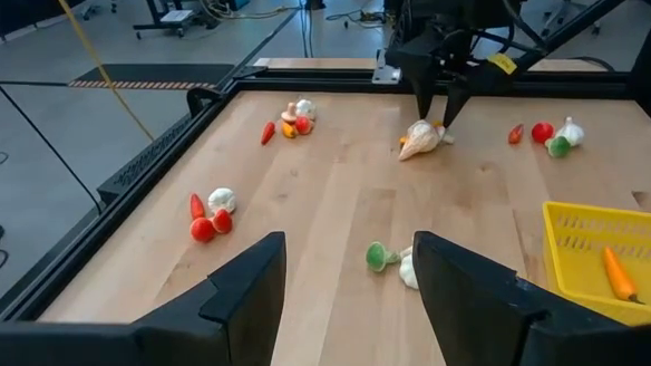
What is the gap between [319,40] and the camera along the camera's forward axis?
146.35 inches

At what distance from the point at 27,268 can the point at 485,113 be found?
2.023 meters

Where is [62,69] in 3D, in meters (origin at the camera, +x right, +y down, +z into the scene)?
(-2.820, -1.215, 3.798)

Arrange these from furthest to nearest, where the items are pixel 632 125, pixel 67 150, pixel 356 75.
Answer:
pixel 67 150 → pixel 356 75 → pixel 632 125

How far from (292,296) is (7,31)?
6.181 metres

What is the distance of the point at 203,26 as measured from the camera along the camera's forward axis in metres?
4.660

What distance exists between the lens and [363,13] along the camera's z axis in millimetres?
4332

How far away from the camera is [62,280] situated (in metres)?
0.396

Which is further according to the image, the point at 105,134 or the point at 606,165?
the point at 105,134

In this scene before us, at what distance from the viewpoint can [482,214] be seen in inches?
17.23

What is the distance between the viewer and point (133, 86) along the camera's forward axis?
327.7cm

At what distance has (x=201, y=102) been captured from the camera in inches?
28.32

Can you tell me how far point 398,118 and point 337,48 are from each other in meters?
3.093

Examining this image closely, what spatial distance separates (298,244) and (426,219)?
0.158 metres

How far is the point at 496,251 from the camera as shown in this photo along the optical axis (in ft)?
1.290

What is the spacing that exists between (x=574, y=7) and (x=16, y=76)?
5.673 metres

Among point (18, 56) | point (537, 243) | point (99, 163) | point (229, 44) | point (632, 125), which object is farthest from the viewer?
point (18, 56)

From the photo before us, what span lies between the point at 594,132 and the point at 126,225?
69.3 cm

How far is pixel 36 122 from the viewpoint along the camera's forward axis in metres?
2.858

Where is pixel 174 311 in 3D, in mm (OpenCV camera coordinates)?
(-26, 22, 60)

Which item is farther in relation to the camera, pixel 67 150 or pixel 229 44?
pixel 229 44

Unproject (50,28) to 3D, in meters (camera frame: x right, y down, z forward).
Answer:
(-3.976, -2.233, 5.122)
